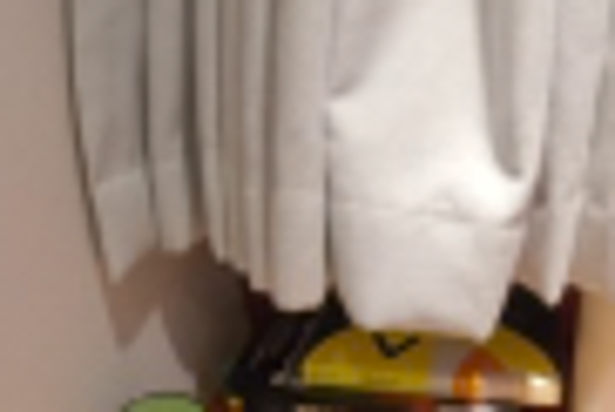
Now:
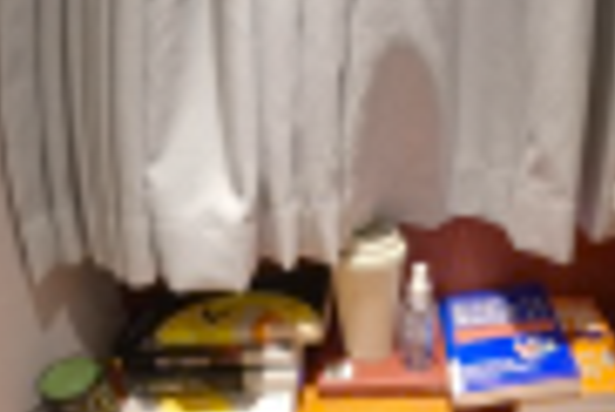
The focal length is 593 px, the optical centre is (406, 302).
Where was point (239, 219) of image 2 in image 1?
[505, 214]
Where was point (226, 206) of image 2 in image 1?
[481, 187]
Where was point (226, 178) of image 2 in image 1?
[485, 139]
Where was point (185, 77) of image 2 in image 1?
out of view
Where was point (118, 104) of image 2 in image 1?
out of view
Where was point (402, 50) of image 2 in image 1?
out of view
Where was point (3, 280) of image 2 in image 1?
[58, 271]
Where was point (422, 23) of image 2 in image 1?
out of view
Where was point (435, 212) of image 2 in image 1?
out of view
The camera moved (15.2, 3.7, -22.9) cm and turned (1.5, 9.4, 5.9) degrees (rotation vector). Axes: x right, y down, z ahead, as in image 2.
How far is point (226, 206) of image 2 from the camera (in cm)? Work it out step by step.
In image 1: (481, 187)
Lens distortion: too large to triangulate
Estimated depth ≈ 53.4 cm
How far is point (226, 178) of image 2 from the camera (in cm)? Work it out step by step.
In image 1: (485, 139)
Lens distortion: too large to triangulate
Estimated depth ≈ 53.4 cm
